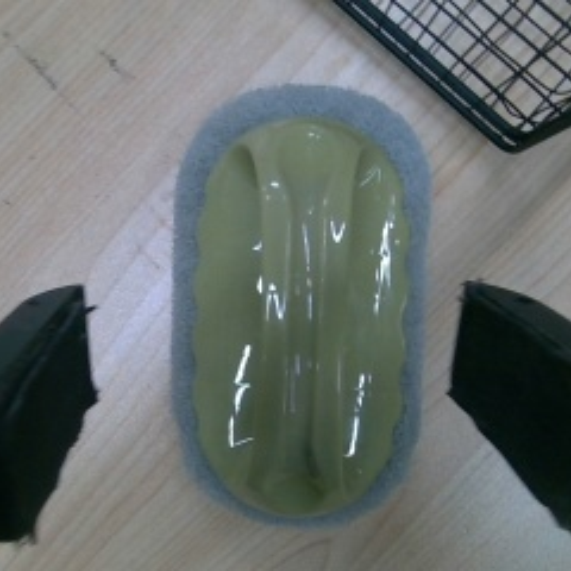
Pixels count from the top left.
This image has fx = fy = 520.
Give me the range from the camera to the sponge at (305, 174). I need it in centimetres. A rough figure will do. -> Roughly 14cm from the viewpoint.
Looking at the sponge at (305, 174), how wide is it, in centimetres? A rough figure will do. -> I'd put it at 8cm.
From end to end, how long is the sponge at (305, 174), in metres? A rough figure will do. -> 0.13m end to end.
